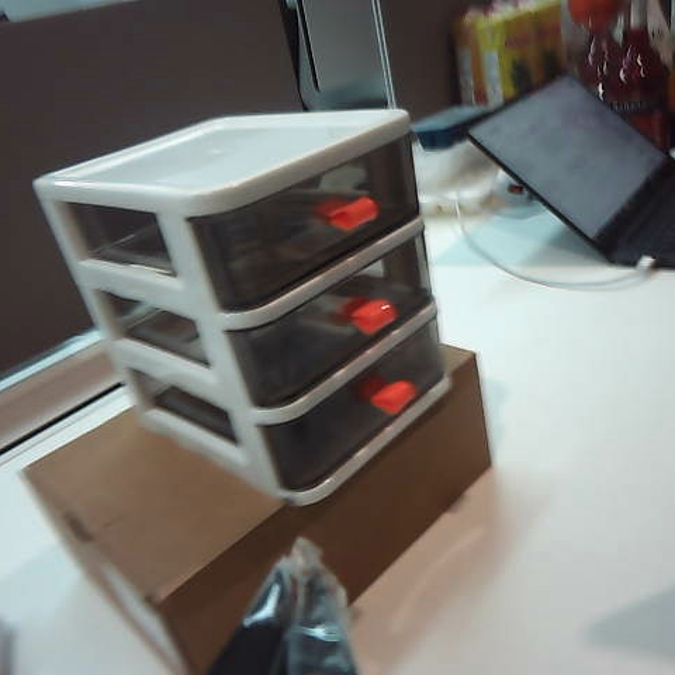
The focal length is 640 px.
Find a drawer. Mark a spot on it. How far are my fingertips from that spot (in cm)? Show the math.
Where the fingertips would meet: at (296, 595), depth ~ 9.5 cm
Drawer: at (263, 303), depth ~ 27.5 cm
Ahead = object depth - fingertip depth = 27.5 - 9.5 = 18.0 cm
Right of the fingertips ~ -3.2 cm
Down from the fingertips ~ -5.4 cm
Distance = sqrt(ahead**2 + right**2 + down**2) = sqrt(18.0**2 + (-3.2)**2 + (-5.4)**2) = 19.1 cm
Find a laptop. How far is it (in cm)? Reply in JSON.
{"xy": [641, 169], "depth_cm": 78.7}
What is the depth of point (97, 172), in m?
0.330
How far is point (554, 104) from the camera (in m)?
0.790
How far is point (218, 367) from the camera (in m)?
0.292
